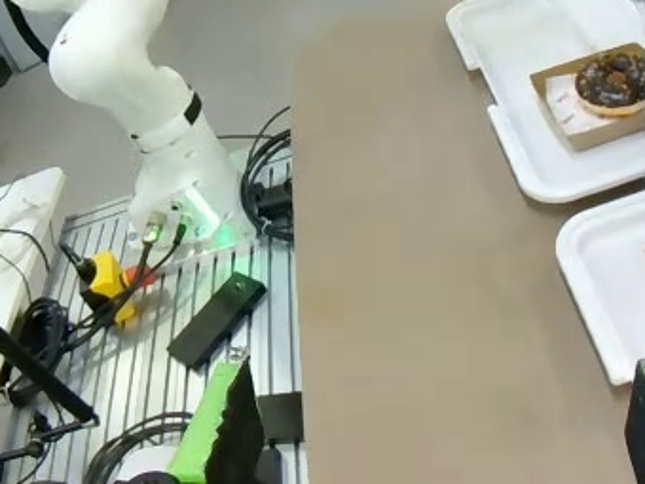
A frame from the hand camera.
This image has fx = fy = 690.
Comparing how far the point at <408, 95> and the desk at <423, 279> are from the camera, the farther is the point at <408, 95>.
Comparing how far the point at <355, 54> and the point at <36, 460> are from the camera, the farther is the point at <355, 54>.
Comparing how far the point at <224, 12> and the point at <511, 137> are from the camera, the farther is the point at <224, 12>.
The straight-line distance between the desk at <423, 279> and the point at <234, 118> is 2100 mm.
The distance from the camera to the point at <243, 105> is 2701 mm.
The distance between the lens and the point at <234, 118> is 2645 mm.
